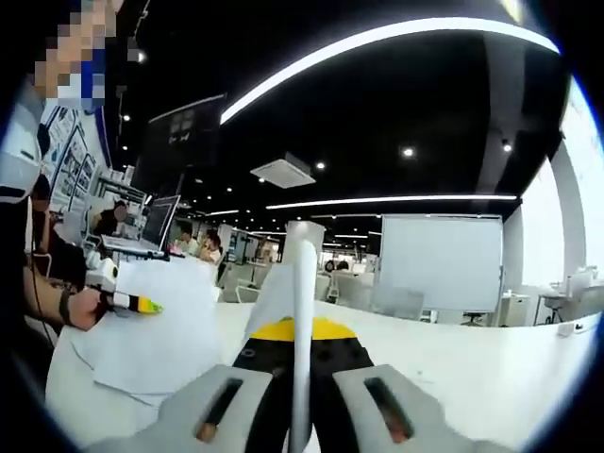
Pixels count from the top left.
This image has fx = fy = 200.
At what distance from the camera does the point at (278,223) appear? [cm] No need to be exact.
555 centimetres

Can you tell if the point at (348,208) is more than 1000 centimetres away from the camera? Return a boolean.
False

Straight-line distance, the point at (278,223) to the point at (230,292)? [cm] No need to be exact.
342 centimetres

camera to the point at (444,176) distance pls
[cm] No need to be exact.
298 centimetres

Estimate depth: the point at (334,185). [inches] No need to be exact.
172 inches

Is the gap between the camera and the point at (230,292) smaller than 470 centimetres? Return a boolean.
True

